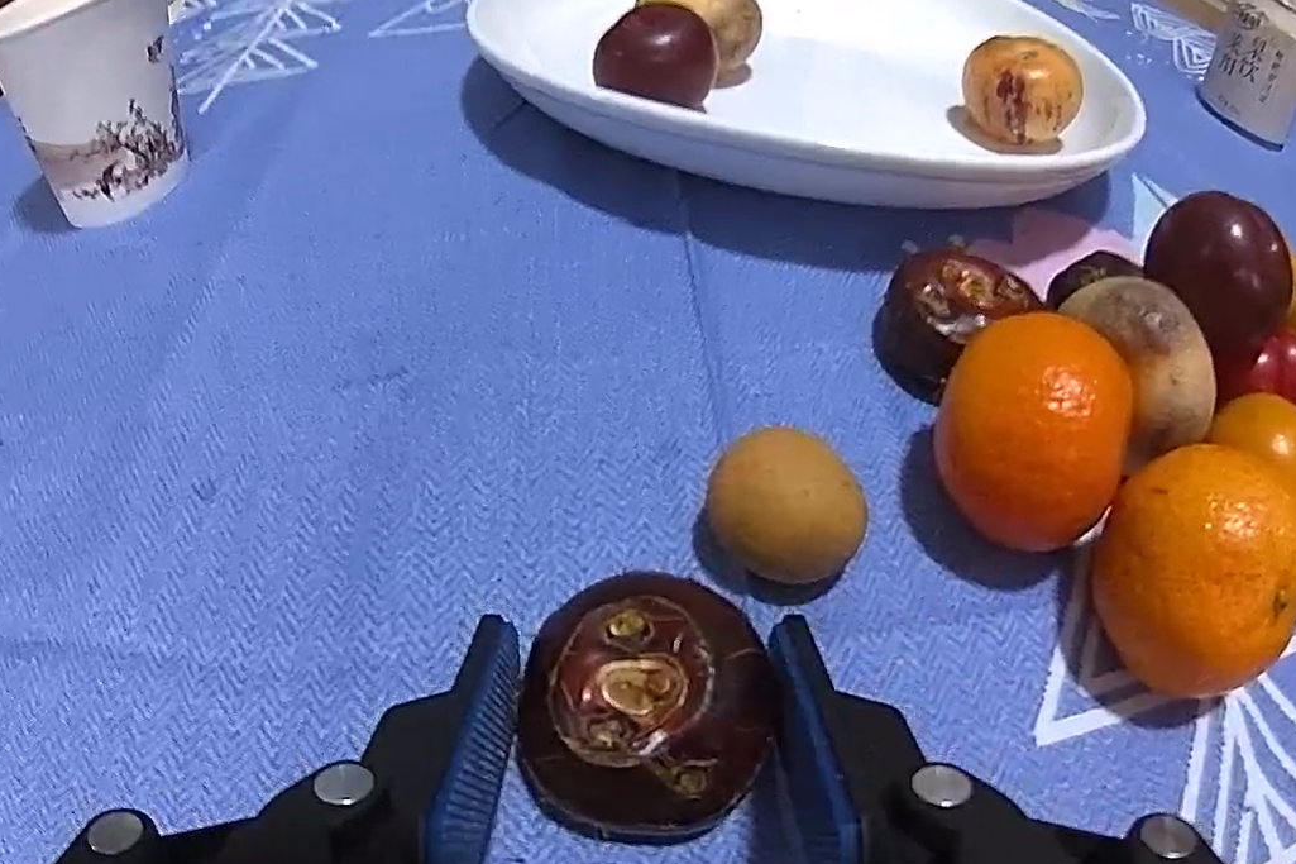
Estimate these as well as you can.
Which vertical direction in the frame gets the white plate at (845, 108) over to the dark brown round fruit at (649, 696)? down
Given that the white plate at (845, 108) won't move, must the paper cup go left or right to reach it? right
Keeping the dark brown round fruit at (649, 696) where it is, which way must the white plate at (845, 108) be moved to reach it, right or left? left
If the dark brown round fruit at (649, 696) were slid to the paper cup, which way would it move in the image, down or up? up
